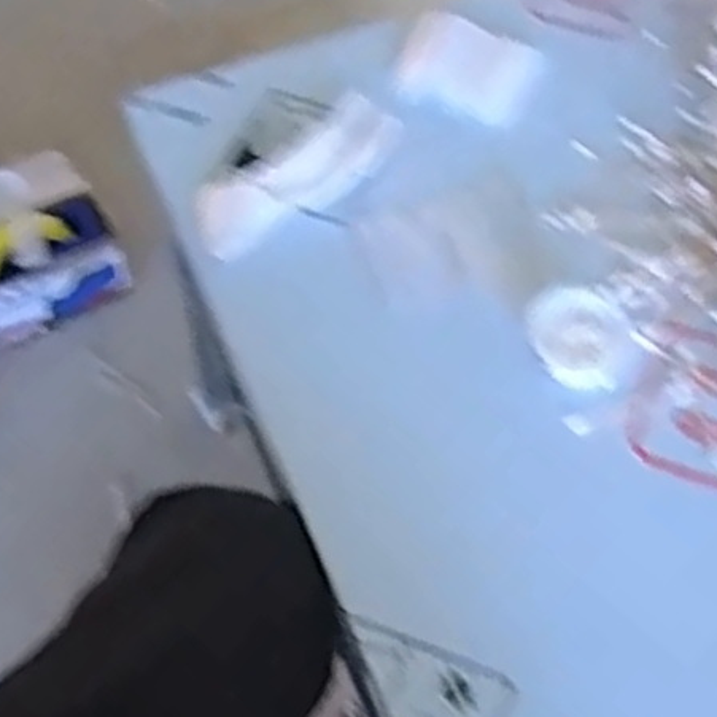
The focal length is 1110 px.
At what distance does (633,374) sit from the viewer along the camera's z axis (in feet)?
2.03

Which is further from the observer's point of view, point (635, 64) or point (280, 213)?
point (635, 64)

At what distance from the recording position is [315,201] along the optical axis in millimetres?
665

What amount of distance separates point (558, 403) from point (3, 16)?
4.156ft

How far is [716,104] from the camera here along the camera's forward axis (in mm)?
706

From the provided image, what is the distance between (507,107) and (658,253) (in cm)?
13.8

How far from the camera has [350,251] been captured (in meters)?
0.66

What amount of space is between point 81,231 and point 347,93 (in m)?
0.49

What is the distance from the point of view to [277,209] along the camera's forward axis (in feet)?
2.17

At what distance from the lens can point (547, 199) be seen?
26.90 inches

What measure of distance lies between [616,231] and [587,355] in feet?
0.36

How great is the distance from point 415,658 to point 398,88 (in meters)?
0.37

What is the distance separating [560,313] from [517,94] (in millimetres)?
183

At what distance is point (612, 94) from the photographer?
2.350ft

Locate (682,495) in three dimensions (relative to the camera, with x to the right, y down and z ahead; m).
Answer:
(0.169, 0.070, 0.598)

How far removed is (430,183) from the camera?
2.227 ft

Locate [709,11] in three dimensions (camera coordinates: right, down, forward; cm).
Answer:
(22.0, -21.8, 69.8)

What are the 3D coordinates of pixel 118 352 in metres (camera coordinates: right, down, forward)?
(-0.250, -0.007, 1.146)

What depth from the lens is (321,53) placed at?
28.78 inches
